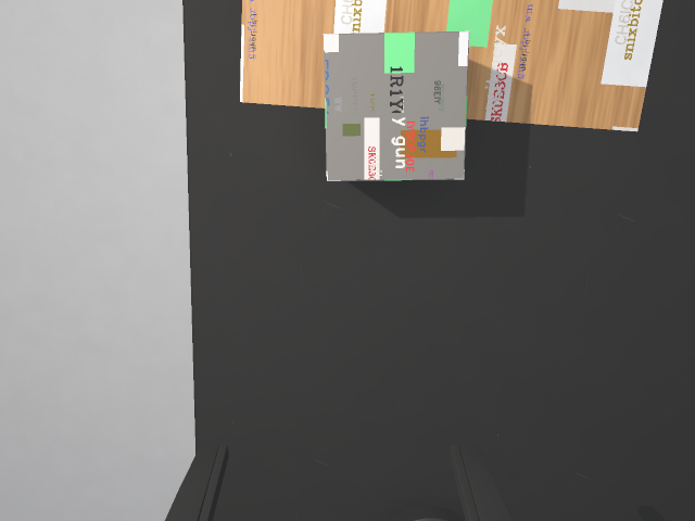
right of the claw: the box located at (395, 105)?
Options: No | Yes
Yes
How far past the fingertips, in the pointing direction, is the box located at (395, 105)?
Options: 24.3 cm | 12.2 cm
24.3 cm
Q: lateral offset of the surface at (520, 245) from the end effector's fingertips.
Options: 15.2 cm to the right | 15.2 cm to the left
15.2 cm to the right
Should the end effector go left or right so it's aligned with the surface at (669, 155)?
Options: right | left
right
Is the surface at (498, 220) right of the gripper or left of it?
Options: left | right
right
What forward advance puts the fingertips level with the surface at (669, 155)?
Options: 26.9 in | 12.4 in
12.4 in
